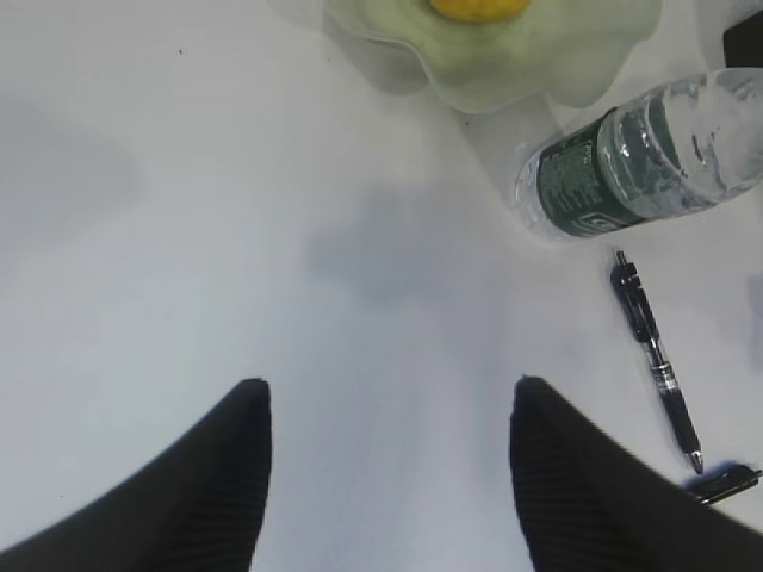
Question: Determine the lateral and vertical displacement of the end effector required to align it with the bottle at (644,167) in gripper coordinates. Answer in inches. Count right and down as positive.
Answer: (4.5, -0.8)

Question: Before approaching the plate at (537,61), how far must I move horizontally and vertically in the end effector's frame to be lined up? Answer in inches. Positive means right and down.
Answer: (3.5, -2.4)

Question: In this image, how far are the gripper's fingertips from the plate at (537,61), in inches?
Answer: 11.7

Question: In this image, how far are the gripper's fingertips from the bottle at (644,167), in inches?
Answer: 7.8

